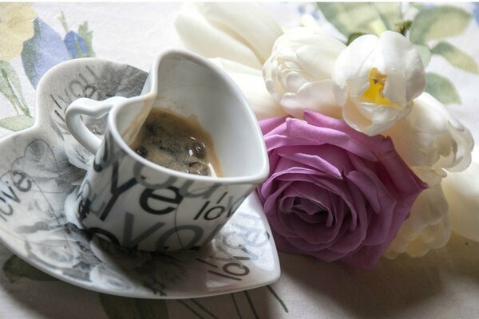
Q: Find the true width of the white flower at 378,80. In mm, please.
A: 45
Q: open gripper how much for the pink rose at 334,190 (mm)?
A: 76
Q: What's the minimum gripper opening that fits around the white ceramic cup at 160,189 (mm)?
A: 78
